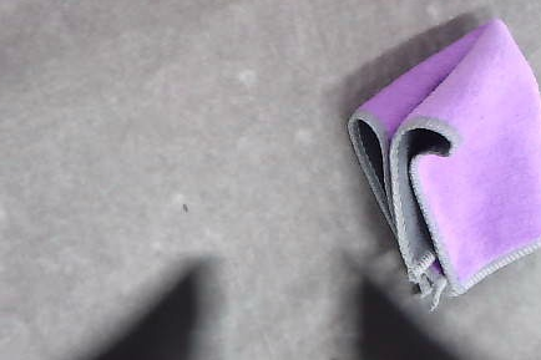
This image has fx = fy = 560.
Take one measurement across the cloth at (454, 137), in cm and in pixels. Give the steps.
Physical span ~ 13.8 cm
Opposite edges: (422, 62), (509, 262)
Apparent span = sqrt((509 - 422)**2 + (262 - 62)**2) = 218 px
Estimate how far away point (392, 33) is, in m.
0.323
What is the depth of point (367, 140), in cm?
30.8
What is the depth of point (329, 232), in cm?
30.7
